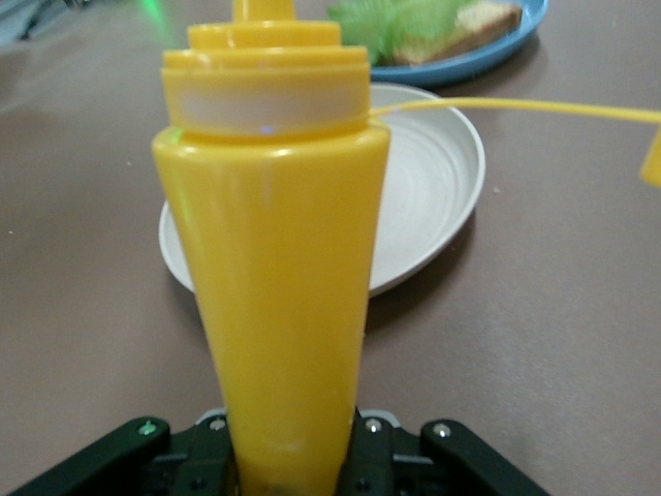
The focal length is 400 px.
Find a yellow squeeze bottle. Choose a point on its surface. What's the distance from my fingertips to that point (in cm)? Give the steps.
Where the fingertips would meet: pixel (306, 395), depth ≈ 16.4 cm
Yellow squeeze bottle: pixel (272, 150), depth ≈ 6.2 cm
Ahead = object depth - fingertip depth = 6.2 - 16.4 = -10.2 cm
Right of the fingertips ≈ 0.1 cm
Down from the fingertips ≈ -7.5 cm
Total distance = sqrt(ahead^2 + right^2 + down^2) = sqrt((-10.2)^2 + 0.1^2 + (-7.5)^2) = 12.7 cm
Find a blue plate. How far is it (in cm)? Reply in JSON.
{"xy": [465, 66], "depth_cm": 31.6}
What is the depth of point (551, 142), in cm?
26.5
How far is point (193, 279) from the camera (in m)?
0.08
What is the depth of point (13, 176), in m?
0.41
